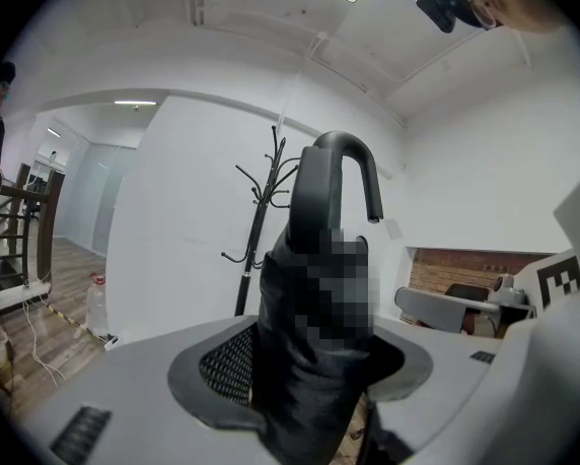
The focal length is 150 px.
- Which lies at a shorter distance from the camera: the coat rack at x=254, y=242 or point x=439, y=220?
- Closer: the coat rack at x=254, y=242
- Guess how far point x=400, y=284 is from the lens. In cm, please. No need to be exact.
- Depth: 127 cm.
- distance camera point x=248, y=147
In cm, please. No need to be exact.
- Maybe 109 cm.
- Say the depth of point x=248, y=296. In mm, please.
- Depth: 1048 mm.
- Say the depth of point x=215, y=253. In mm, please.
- I'd say 1010 mm.
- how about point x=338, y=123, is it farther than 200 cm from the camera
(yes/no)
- No.
